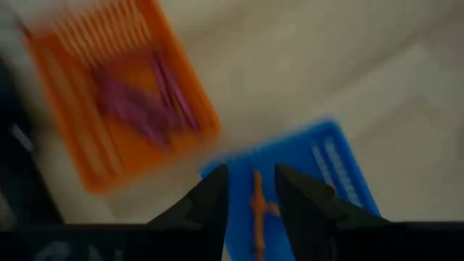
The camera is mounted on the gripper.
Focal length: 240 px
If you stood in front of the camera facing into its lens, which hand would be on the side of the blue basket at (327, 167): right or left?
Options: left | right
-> left
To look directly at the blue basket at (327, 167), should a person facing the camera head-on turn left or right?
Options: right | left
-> left
